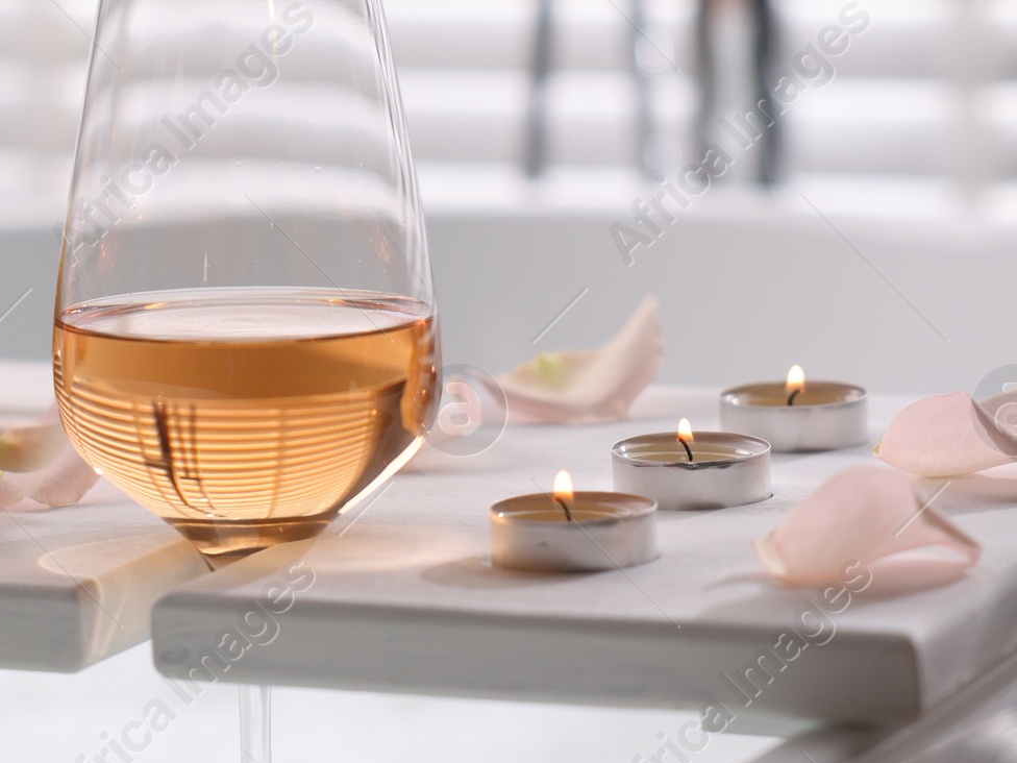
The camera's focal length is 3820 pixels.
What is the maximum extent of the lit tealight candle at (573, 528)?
3.6cm
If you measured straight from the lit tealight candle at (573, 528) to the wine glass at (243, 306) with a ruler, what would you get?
8.7cm
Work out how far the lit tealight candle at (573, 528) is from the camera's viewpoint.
83.1cm
